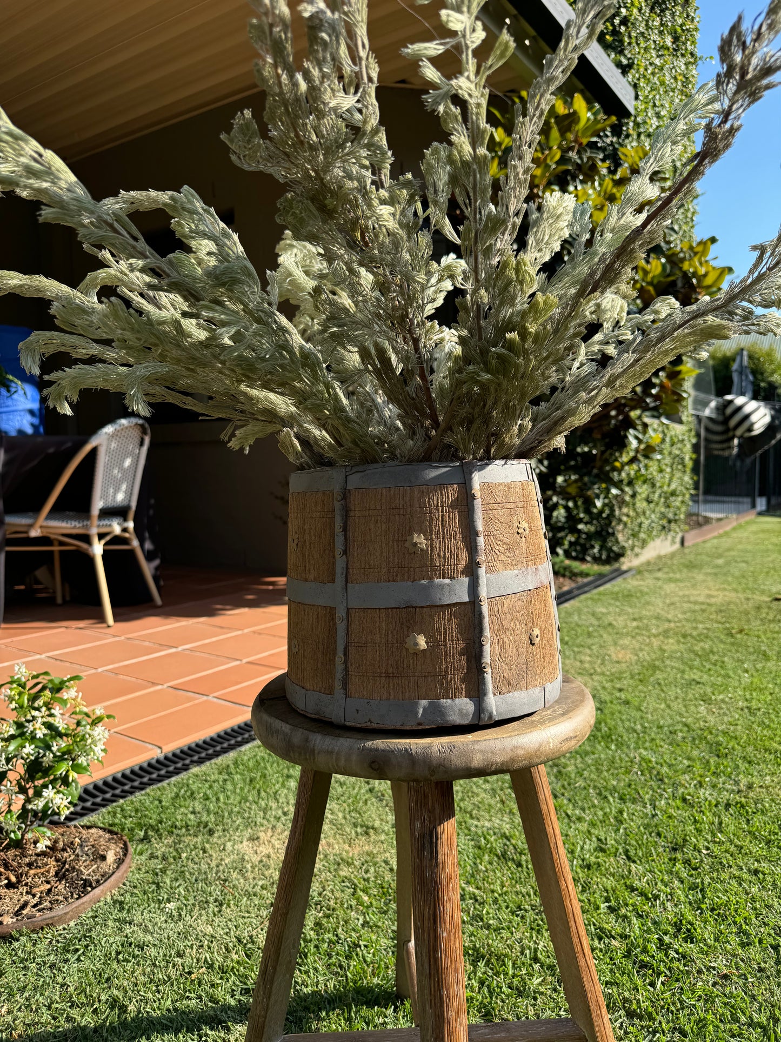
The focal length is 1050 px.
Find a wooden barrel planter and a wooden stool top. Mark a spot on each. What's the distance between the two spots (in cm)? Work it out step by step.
Wooden barrel planter: pixel (419, 595), depth: about 98.4 cm
Wooden stool top: pixel (424, 743), depth: about 96.5 cm
Difference across the image: about 13.4 cm
Depth difference = 98.4 - 96.5 = 1.9 cm
Distance = sqrt(difference across the image^2 + depth difference^2) = sqrt(13.4^2 + 1.9^2) = 13.5 cm
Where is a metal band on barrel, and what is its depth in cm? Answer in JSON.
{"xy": [421, 708], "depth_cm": 98.6}
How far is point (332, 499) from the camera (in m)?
1.033
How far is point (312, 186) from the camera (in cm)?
88.0
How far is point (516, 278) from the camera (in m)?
0.913
